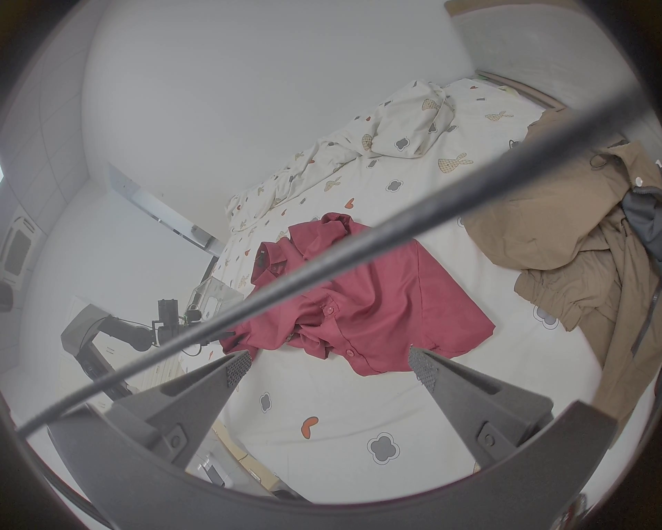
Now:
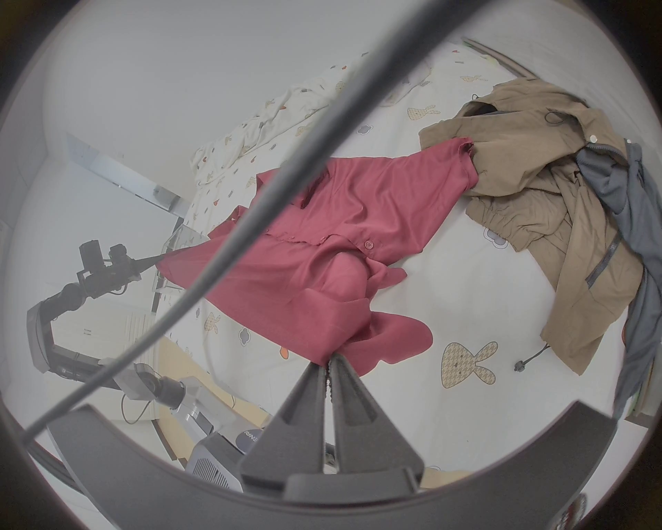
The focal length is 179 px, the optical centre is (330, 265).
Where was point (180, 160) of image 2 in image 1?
[217, 205]
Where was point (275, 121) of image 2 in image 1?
[304, 175]
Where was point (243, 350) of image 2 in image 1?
[263, 416]
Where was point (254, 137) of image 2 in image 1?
[285, 190]
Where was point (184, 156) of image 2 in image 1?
[220, 202]
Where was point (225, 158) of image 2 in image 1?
[257, 208]
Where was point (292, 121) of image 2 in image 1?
[320, 175]
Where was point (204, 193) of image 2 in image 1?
[237, 240]
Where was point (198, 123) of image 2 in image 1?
[233, 172]
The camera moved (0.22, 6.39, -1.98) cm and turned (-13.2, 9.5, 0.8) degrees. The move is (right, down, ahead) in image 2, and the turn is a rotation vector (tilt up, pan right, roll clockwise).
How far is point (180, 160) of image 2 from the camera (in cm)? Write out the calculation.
Same point in image 1: (217, 205)
Lens distortion: too large to triangulate
Depth: about 124.7 cm
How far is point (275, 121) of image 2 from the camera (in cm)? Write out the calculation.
Same point in image 1: (304, 175)
Lens distortion: too large to triangulate
Depth: about 65.8 cm
